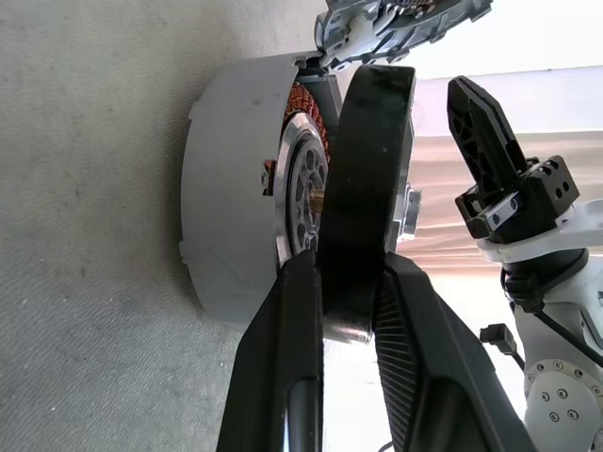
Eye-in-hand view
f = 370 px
Query: What distance separates the spot at 347,161 from the camera? Write numbers in words.
Result: Nine centimetres.
Query: What distance separates the grey housing @ 232,179 from the camera? Write numbers in words.
Result: Nine centimetres.
Query: What distance separates the lid @ 396,20 from the camera? Write numbers in words.
Result: Twelve centimetres.
Query: What distance separates the spot at 52,247 from the camera? Write numbers in words.
Result: Seven centimetres.
Query: What distance separates the spot at 24,420 from the camera? Write numbers in words.
Result: Six centimetres.
Query: What distance separates the spot at 567,417 from the camera? Write numbers in words.
Result: Twenty-one centimetres.
